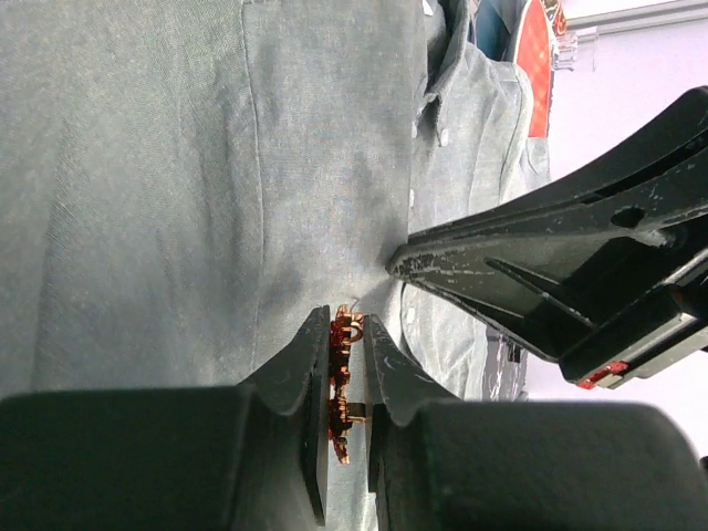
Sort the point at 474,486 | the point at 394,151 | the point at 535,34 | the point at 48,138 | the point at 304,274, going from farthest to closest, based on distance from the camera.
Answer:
the point at 535,34 → the point at 394,151 → the point at 304,274 → the point at 48,138 → the point at 474,486

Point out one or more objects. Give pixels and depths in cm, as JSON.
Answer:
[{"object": "brooch", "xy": [341, 377], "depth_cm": 12.8}]

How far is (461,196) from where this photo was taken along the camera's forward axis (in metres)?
0.395

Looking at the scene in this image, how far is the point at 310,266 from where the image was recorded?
220 mm

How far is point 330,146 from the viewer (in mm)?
221

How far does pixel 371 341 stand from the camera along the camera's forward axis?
116 mm

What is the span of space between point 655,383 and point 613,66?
587 millimetres

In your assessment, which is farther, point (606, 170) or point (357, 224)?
point (357, 224)

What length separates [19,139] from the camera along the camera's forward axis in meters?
0.108

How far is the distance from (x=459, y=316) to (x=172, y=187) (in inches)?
12.60

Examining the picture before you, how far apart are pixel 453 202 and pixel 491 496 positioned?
36.7cm

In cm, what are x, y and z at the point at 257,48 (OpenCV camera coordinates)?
(-4.1, -9.1, 17.6)

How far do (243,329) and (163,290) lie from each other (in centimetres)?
4.4

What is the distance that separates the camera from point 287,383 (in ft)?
0.282

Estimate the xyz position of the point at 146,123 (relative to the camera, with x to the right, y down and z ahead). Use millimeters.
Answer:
(-70, -49, 143)

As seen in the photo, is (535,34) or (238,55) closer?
(238,55)

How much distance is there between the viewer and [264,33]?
17.8 centimetres

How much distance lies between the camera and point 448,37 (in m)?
0.297
